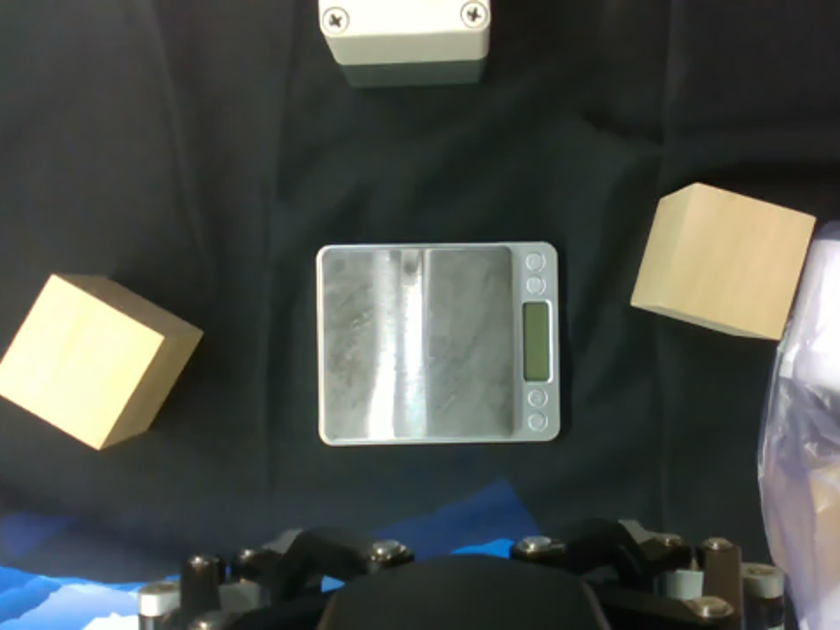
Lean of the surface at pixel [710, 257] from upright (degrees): 87 degrees
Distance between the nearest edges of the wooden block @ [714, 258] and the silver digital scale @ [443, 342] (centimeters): 3.7 cm
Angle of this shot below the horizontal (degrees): 87 degrees
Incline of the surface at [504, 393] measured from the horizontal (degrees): 3 degrees
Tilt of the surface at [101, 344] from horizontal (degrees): 1 degree
